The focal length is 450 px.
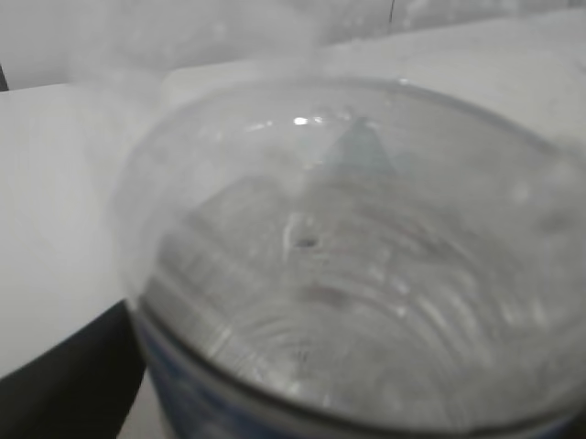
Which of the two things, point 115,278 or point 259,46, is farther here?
point 259,46

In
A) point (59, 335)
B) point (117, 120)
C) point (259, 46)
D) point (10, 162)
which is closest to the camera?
point (59, 335)

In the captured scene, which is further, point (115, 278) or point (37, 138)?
point (37, 138)

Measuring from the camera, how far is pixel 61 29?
1.125 feet

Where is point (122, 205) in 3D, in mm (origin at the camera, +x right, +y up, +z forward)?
(-92, 0, 244)

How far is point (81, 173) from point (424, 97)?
26.9 centimetres

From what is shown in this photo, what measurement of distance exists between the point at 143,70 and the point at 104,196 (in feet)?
0.58

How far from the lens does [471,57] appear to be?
459 millimetres

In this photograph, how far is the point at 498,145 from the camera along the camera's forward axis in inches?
12.77

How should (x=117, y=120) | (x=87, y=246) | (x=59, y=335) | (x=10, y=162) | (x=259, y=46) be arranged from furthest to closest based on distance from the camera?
(x=259, y=46)
(x=117, y=120)
(x=10, y=162)
(x=87, y=246)
(x=59, y=335)

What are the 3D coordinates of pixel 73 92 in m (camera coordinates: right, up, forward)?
(-0.164, 0.084, 0.340)

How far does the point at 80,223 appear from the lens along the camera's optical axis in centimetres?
22.5

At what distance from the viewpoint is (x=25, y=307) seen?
183 mm

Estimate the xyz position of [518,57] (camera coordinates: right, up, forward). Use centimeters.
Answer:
(23.2, 15.2, 46.7)

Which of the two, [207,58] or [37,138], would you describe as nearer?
[37,138]

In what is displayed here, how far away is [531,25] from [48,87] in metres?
0.54

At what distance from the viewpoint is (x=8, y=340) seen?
171 mm

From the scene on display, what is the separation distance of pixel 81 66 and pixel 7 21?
0.186ft

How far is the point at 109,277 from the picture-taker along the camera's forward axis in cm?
19.8

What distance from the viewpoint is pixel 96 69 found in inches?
14.57

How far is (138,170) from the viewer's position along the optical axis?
269 millimetres

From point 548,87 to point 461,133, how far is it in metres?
0.14

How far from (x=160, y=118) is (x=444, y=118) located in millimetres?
214
